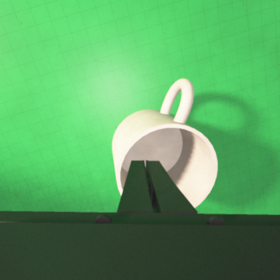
What's the depth to the mug at (168, 145), in metres?
0.255 m.
closer one? the spot at pixel (213, 161) / the spot at pixel (275, 54)
The spot at pixel (213, 161).
The spot at pixel (22, 2) vs the spot at pixel (174, 155): is the first one farther from the camera?
Nope.
